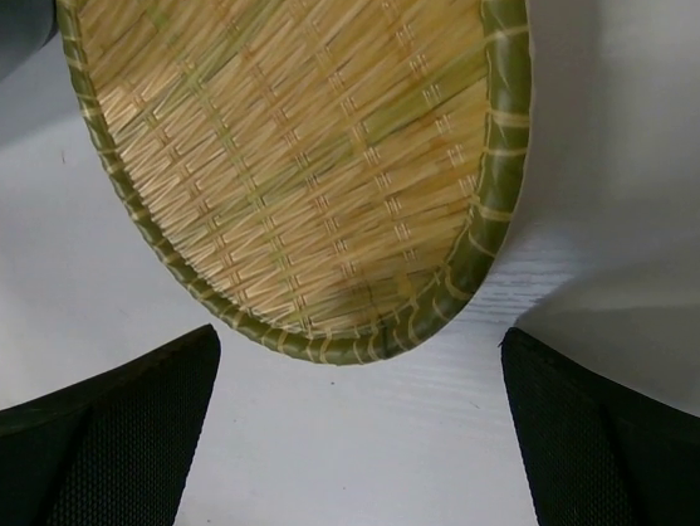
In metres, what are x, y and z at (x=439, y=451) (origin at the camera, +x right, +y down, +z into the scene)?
(0.034, 0.072, 0.186)

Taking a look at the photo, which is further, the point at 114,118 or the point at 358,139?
the point at 114,118

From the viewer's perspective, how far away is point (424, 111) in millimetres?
119

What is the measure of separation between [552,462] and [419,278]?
0.187ft

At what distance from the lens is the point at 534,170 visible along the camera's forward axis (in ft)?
0.398

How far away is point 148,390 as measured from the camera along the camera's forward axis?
0.107 m

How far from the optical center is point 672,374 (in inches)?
4.70

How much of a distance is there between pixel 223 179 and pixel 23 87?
6.64 inches

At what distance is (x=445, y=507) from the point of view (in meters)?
0.198

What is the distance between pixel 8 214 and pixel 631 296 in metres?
0.408

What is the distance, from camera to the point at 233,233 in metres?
0.187

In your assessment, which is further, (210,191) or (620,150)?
(210,191)

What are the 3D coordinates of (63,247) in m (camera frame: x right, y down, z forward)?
(-0.187, -0.010, 0.332)

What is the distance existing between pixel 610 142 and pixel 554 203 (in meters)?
0.019

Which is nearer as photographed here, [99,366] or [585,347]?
[585,347]

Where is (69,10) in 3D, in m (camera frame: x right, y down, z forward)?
(-0.098, -0.088, 0.179)

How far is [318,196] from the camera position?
0.515 ft

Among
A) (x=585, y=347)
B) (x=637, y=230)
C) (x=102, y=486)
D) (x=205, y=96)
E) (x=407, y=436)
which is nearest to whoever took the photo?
(x=102, y=486)

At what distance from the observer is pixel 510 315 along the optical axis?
5.61 inches

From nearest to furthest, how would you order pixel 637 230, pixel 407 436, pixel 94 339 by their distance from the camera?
pixel 637 230, pixel 407 436, pixel 94 339

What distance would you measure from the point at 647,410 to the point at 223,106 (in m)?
0.151

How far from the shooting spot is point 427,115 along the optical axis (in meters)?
0.119

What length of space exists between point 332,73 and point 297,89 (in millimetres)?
16
